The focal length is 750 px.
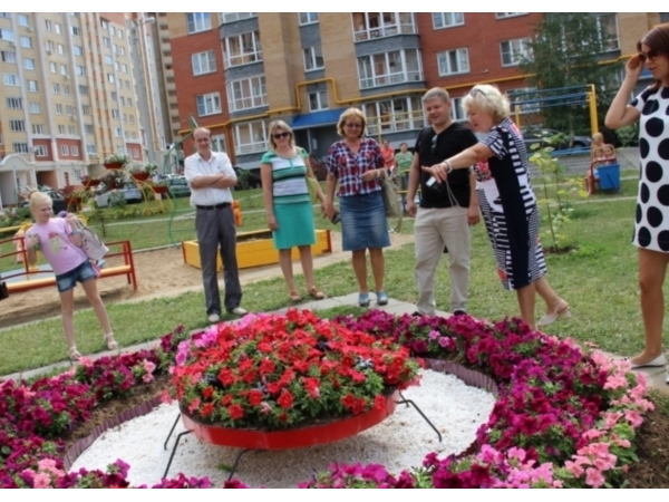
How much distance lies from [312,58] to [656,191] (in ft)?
139

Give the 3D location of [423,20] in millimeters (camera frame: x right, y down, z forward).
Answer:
(5054, -13127, 43031)

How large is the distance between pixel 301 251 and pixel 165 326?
1.53 m

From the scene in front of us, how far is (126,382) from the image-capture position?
15.3 feet

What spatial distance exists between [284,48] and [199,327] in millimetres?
39712

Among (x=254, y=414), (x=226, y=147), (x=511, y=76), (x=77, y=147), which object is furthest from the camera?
(x=77, y=147)

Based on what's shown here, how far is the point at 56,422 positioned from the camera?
4117 millimetres

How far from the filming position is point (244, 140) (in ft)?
154

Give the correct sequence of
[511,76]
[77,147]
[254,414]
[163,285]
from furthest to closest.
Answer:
[77,147], [511,76], [163,285], [254,414]

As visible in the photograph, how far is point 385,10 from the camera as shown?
3.73 meters

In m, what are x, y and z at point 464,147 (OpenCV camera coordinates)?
(0.98, -0.78, 5.68)

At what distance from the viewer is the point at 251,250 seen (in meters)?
11.5

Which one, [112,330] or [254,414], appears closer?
[254,414]

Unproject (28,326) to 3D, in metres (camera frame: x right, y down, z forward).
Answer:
(-3.42, 0.84, 8.44)

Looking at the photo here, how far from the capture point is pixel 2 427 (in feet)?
12.7

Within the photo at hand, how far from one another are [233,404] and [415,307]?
3.74 meters

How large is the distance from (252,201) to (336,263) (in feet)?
56.3

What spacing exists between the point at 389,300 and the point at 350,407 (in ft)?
13.0

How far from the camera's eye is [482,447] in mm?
3012

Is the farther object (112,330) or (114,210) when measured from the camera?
(114,210)

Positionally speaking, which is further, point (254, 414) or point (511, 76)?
point (511, 76)

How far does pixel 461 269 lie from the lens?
19.6ft

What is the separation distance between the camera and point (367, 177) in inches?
267
